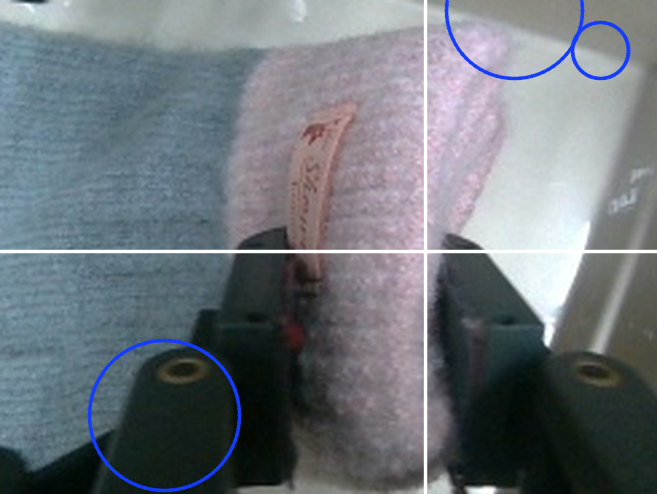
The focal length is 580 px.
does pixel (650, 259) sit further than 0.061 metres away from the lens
yes
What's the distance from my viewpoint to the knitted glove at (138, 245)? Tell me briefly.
Roughly 0.118 metres from the viewpoint.
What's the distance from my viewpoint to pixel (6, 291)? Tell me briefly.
Maybe 0.126 metres.
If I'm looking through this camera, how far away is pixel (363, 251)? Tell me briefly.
Around 0.088 metres.
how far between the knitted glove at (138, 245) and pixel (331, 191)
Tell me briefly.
Estimated: 0.048 metres.
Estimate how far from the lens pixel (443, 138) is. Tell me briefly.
0.090 metres from the camera.
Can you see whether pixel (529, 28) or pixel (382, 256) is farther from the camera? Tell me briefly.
Pixel (529, 28) is the farther one.
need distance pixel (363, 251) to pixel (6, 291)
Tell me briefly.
The distance is about 0.086 metres.
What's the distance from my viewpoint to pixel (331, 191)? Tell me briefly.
0.092 metres.
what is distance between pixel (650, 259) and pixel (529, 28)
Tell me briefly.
Around 0.064 metres.
